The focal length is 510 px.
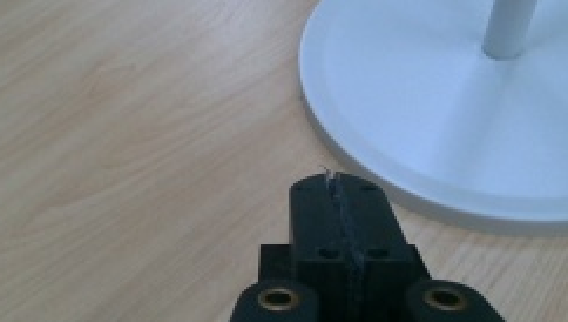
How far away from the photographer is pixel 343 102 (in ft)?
0.84

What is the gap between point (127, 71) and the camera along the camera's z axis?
0.30m

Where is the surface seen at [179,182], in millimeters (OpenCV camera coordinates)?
(-51, 10, 248)

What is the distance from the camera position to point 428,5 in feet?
0.96

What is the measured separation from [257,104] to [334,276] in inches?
7.99

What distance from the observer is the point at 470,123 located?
24.0cm

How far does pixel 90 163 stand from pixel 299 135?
0.11 m

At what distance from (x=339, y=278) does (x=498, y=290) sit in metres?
0.15

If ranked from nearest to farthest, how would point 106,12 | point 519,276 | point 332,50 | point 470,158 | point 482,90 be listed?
point 519,276, point 470,158, point 482,90, point 332,50, point 106,12

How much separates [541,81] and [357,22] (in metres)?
0.10

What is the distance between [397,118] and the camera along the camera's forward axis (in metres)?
0.25

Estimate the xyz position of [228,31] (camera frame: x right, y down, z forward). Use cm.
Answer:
(-3.4, -7.8, 31.4)

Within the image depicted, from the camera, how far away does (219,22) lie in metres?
0.32

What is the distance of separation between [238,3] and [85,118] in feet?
0.40

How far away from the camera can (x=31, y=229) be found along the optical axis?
0.24m

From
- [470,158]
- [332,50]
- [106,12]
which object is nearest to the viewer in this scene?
[470,158]

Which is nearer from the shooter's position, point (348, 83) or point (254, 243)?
point (254, 243)

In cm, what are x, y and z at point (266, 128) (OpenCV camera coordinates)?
(-0.9, -1.7, 26.4)

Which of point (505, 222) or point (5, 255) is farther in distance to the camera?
point (5, 255)

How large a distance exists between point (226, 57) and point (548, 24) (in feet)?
0.58

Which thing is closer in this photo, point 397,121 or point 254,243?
point 254,243

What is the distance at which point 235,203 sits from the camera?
237 millimetres

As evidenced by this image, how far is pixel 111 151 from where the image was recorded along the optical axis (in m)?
0.26
